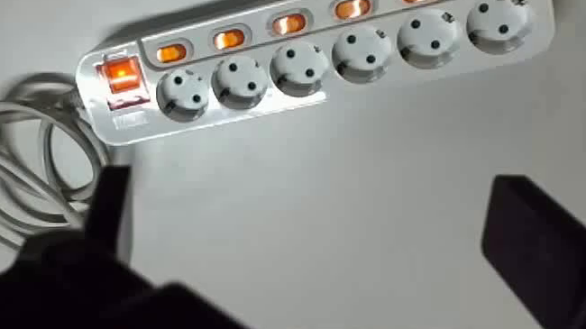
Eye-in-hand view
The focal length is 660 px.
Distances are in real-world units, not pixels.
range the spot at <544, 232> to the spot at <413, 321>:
442 mm.
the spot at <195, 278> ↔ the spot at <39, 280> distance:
470 mm.
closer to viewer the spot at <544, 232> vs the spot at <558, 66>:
The spot at <544, 232>.
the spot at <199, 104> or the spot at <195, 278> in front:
The spot at <199, 104>.
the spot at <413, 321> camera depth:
571 mm.
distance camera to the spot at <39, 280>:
107 mm.
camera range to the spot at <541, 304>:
149 mm.
